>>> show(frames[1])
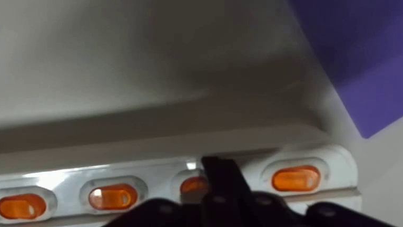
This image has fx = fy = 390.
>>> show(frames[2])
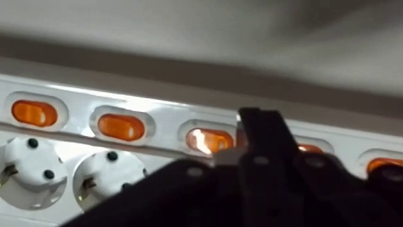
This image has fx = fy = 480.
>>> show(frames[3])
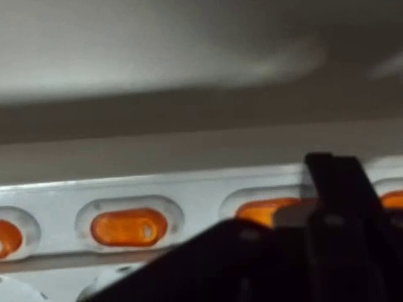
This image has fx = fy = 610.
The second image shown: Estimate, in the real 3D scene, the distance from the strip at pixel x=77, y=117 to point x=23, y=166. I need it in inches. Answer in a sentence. The Euclidean distance from the strip at pixel x=77, y=117 to point x=23, y=166 measures 2.0 inches.
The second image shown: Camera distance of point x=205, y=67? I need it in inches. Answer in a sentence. Point x=205, y=67 lies at roughly 9.8 inches from the camera.
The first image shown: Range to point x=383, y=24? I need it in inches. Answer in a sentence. As far as I can tell, point x=383, y=24 is 8.2 inches from the camera.
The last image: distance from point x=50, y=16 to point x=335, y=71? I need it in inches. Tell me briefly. Straight-line distance, point x=50, y=16 to point x=335, y=71: 3.7 inches.
